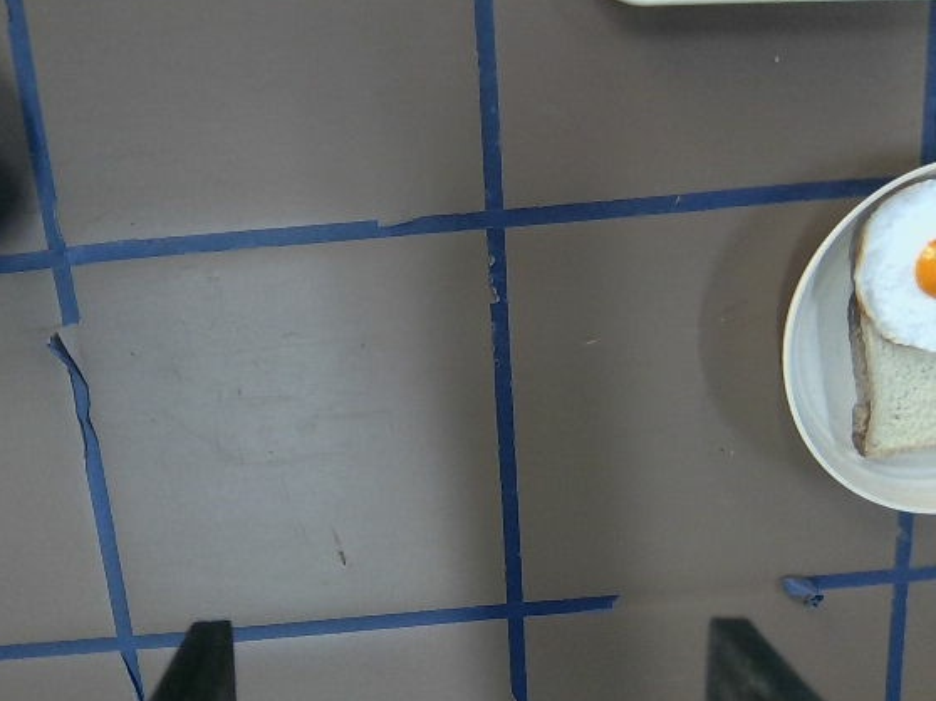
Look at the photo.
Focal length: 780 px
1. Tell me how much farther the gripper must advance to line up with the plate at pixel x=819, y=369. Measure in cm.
~27.9 centimeters
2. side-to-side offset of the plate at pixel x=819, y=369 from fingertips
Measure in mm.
221 millimeters right
